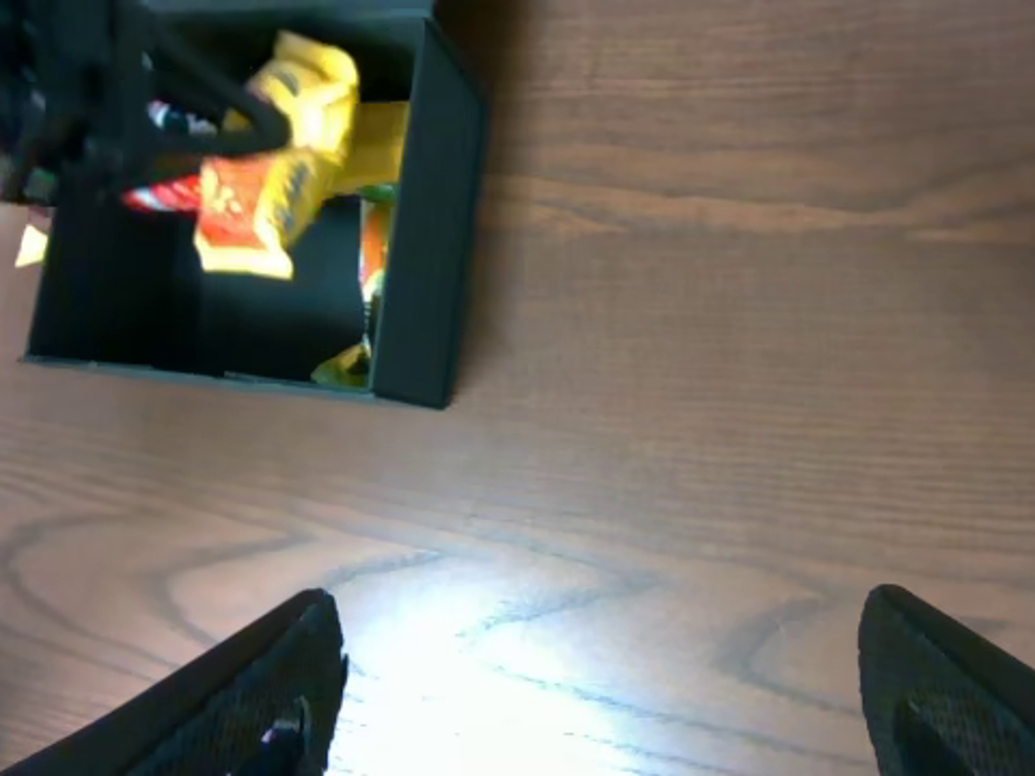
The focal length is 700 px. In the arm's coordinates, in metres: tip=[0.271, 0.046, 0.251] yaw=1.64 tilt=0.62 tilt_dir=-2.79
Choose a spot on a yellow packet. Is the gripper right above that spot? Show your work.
Yellow packet: pixel (264, 192)
Going straight down, the gripper lands at: (694, 538)
Offset right in the image ≈ -0.181 m
Offset up in the image ≈ 0.152 m
Image right, in the arm's axes = (cos(yaw), sin(yaw)) = (cos(1.64), sin(1.64)) = (-0.069, 0.998)
Image up, in the arm's axes = (-sin(yaw), cos(yaw)) = (-0.998, -0.069)
Move = offset right · image right + offset up · image up = -0.181 · (-0.069, 0.998) + 0.152 · (-0.998, -0.069) = (-0.139, -0.191) m
New position = tip + move = (0.271, 0.046) + (-0.139, -0.191) = (0.132, -0.145) m
Length of the move = √((-0.139)² + (-0.191)²) = 0.236 m
Lined up (within 0.02 m)? 0.236 ≥ 0.02, so no
